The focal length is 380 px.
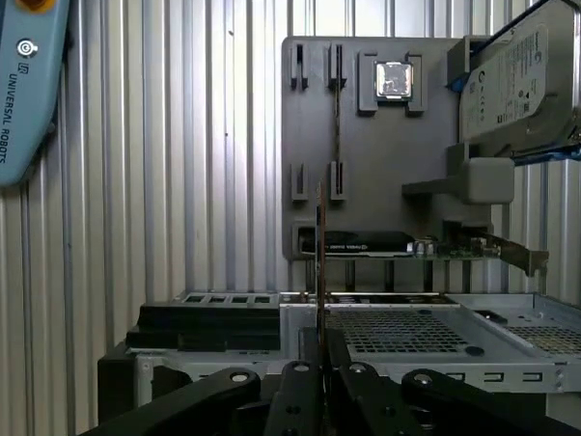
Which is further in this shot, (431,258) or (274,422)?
(431,258)

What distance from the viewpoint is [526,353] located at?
0.224 metres

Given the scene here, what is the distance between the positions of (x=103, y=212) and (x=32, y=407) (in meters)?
0.207

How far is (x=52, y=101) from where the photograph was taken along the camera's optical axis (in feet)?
1.130

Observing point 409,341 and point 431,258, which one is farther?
point 431,258

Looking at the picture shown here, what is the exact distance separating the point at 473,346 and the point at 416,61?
0.851ft

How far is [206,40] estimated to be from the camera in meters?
0.370

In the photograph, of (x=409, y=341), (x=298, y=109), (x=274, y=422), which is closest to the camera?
(x=274, y=422)

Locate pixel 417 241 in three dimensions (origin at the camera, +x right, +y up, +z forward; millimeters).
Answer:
(105, -20, 313)

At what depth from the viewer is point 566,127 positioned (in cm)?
23.4

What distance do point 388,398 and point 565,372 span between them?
0.574 feet

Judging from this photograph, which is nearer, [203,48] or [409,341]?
[409,341]

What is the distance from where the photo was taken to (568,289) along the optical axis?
0.383m

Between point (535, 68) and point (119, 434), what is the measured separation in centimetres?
30.9

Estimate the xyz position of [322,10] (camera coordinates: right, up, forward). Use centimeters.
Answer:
(3.2, 20.3, 37.1)

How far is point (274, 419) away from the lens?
0.088 m

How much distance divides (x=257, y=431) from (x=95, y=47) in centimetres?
38.9

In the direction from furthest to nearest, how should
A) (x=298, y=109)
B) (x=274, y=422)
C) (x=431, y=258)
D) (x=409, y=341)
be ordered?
(x=298, y=109)
(x=431, y=258)
(x=409, y=341)
(x=274, y=422)

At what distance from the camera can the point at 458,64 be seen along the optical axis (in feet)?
1.118

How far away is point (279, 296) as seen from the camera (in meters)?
0.358

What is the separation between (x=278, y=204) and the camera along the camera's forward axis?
374 mm

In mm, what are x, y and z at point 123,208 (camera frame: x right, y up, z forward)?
(-163, 9, 371)

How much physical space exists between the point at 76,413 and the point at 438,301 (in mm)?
367
